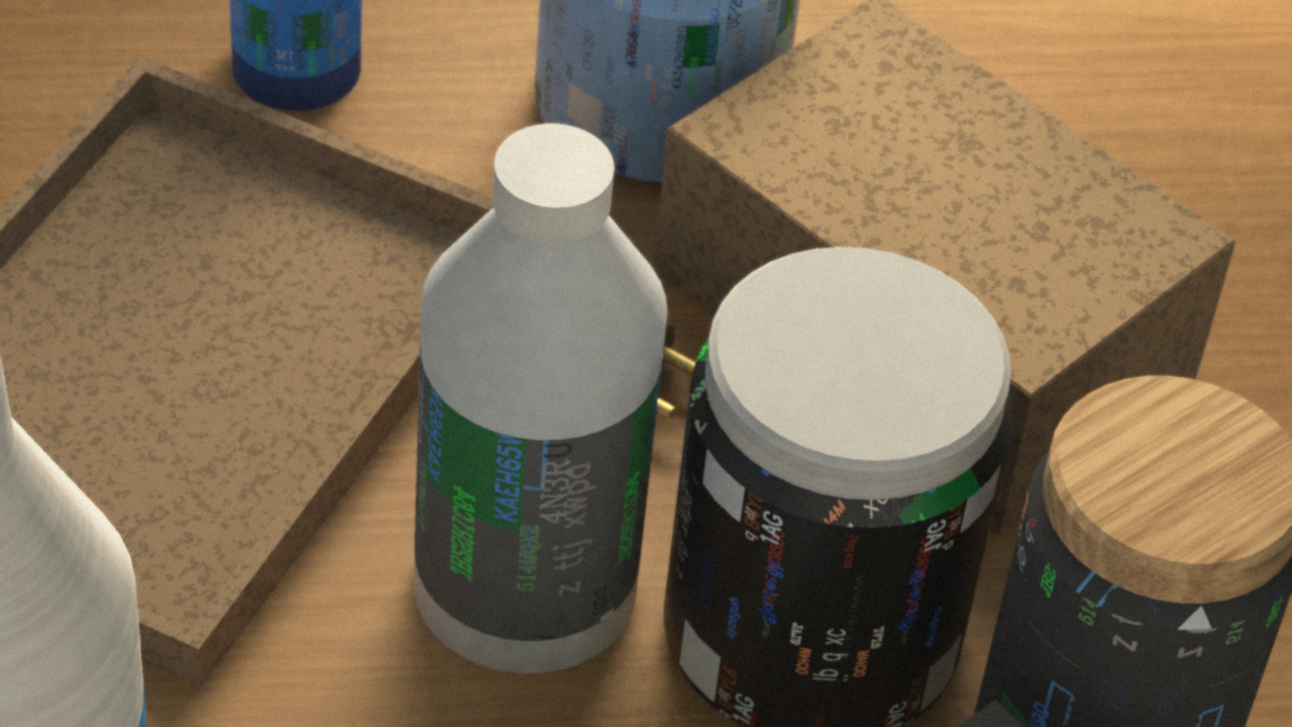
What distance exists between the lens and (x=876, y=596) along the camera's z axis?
2.815 feet

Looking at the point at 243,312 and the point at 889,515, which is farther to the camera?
the point at 243,312

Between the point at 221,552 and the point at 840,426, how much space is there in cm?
20.7

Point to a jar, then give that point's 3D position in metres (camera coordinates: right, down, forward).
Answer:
[1147,563], at (0.122, 0.049, 0.795)

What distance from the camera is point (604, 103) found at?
103.2cm

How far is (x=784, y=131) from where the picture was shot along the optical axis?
3.242 feet

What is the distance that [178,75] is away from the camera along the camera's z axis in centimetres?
105.1

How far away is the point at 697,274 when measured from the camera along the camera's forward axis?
1015 millimetres

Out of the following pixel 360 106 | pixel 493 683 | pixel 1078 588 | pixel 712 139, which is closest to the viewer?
pixel 1078 588

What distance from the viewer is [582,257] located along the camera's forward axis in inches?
32.57

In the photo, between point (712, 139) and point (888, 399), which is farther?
point (712, 139)

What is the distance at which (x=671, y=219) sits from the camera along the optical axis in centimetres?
101.0

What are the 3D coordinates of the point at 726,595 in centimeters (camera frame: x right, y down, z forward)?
(2.2, 6.2, 87.5)

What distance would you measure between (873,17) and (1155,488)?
0.263m

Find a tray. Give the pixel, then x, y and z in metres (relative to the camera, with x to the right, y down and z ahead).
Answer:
(215,334), at (-0.131, -0.009, 0.997)

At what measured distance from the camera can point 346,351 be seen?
3.267 ft

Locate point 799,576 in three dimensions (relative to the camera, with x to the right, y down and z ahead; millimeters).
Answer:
(40, 56, 853)

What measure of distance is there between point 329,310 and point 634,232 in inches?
4.08

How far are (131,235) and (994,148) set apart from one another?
269 millimetres
